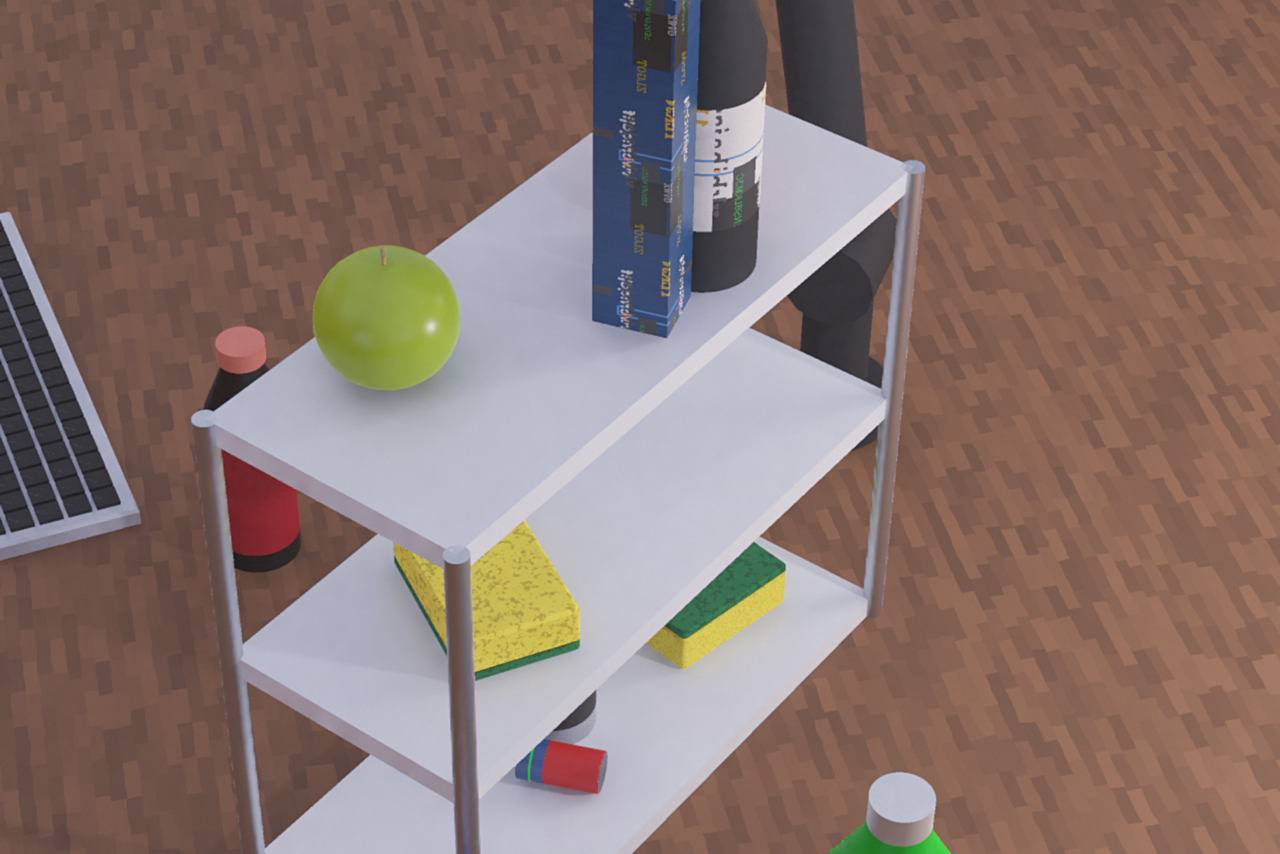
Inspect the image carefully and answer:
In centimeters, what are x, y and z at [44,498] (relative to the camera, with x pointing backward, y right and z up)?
(-184.3, -38.9, -4.7)

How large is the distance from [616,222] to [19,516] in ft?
1.938

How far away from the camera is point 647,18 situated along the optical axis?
133.4 centimetres

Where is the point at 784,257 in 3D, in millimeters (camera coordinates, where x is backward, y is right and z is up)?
(-1509, 77, 91)

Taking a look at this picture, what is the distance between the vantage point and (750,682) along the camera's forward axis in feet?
5.668

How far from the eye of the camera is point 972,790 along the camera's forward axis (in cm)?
168.2

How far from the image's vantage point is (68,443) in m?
1.890

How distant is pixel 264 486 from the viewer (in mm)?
1771

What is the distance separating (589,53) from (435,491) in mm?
986

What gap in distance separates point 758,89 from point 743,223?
0.261 feet

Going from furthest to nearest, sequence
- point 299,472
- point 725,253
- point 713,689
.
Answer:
1. point 713,689
2. point 725,253
3. point 299,472

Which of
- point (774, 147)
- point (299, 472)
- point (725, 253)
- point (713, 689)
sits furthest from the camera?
point (713, 689)

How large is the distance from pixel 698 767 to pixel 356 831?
20.6cm

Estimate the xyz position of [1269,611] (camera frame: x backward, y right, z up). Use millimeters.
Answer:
(-1803, 403, -118)

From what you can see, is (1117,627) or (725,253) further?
(1117,627)

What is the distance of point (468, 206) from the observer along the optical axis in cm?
212.5

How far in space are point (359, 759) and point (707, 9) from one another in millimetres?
549

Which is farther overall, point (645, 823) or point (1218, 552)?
point (1218, 552)

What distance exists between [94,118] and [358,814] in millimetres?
780

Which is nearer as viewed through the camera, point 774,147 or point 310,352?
point 310,352

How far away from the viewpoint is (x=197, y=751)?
1.697m

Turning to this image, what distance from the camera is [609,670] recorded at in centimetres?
151.6

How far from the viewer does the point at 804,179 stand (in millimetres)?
1564
